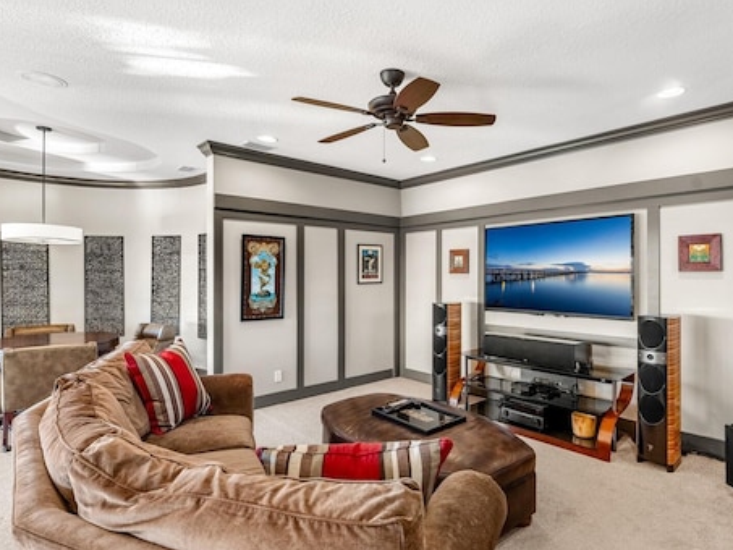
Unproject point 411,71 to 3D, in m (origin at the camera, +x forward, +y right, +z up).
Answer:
(2.80, 0.29, 1.24)

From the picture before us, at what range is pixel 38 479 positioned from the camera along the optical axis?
4.25 feet

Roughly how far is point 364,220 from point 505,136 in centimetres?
210

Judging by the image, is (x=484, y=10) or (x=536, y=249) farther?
(x=536, y=249)

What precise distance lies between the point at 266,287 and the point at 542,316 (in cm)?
279

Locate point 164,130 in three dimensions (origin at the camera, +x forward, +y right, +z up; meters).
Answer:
(4.22, -1.72, 1.25)

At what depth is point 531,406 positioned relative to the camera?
3.64m

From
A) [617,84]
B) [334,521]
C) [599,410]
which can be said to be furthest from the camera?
[599,410]

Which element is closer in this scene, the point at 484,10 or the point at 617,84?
the point at 484,10

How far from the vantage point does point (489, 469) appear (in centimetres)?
206

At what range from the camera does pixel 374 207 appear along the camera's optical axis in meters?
5.65

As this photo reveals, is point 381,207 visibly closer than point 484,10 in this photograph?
No

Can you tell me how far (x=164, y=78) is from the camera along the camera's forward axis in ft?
10.2

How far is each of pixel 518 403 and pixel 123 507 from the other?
3358 millimetres

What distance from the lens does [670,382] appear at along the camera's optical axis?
286 centimetres

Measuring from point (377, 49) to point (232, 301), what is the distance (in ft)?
9.41

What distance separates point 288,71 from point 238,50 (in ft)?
1.08

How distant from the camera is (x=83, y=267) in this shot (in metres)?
6.50

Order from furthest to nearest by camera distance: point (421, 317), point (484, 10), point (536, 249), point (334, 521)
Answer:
1. point (421, 317)
2. point (536, 249)
3. point (484, 10)
4. point (334, 521)

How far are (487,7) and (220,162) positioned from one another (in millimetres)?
3105

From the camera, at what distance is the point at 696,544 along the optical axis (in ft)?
6.68

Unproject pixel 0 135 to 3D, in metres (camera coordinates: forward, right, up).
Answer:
(4.87, -3.46, 1.33)

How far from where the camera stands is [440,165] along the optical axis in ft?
16.5
